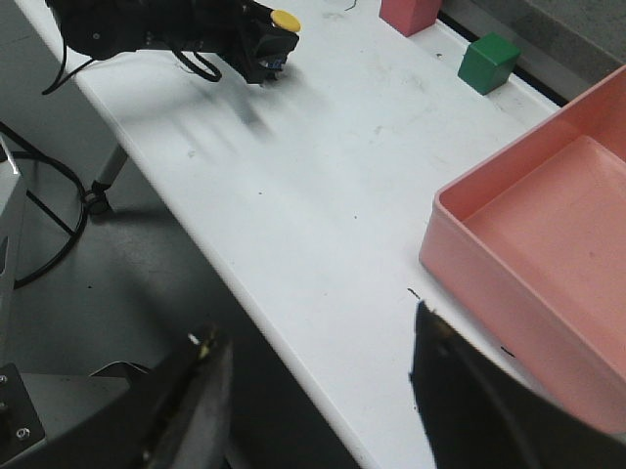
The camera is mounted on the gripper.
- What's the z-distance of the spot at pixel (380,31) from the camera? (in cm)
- In camera coordinates, the spot at pixel (380,31) has a depth of 68.3 cm.
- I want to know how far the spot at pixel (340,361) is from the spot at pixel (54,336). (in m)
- A string stretched from the spot at pixel (340,361) to the spot at pixel (54,336) would measure 0.968 m.
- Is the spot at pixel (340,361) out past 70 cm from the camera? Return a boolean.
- False
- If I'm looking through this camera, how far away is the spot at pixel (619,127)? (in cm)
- The z-distance from the camera to the spot at pixel (619,127) is 55.5 cm.
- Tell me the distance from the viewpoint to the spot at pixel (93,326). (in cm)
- Seen from the camera, the spot at pixel (93,326) lies at a depth of 116.2 cm.
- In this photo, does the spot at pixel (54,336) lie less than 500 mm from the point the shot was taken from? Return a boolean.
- False
